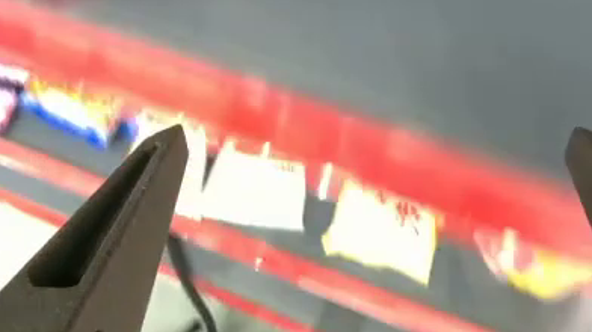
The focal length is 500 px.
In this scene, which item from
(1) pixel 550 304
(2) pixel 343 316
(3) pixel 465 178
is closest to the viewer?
(3) pixel 465 178

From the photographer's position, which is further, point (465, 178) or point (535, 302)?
point (535, 302)

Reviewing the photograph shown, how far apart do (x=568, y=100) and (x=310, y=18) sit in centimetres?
13.4

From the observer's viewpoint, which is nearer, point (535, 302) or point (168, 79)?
point (168, 79)

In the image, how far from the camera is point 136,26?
26.4cm

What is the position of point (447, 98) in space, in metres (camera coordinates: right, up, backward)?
(0.072, 0.032, -0.230)

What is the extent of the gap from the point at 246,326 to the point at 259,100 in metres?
0.909

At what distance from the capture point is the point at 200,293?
3.501 feet

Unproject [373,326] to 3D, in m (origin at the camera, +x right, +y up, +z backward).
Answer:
(0.153, -0.318, -0.968)

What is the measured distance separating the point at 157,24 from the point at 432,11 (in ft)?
0.473

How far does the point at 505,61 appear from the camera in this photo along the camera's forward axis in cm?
23.7

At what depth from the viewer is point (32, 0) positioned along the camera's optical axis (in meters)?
0.282

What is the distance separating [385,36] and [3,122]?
0.689 metres

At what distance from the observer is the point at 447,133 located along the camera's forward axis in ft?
0.728

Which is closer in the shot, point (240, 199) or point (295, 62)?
point (295, 62)

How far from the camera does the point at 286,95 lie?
0.240 meters

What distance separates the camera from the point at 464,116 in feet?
0.739

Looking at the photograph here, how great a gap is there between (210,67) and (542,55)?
0.545 ft

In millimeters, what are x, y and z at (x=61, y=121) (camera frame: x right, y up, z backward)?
(-332, 63, -726)

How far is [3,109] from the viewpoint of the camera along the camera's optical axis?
0.755 m

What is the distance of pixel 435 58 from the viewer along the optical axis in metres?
0.241

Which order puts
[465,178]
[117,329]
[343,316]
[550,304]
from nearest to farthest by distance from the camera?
[117,329] → [465,178] → [550,304] → [343,316]

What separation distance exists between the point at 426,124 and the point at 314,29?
0.078m
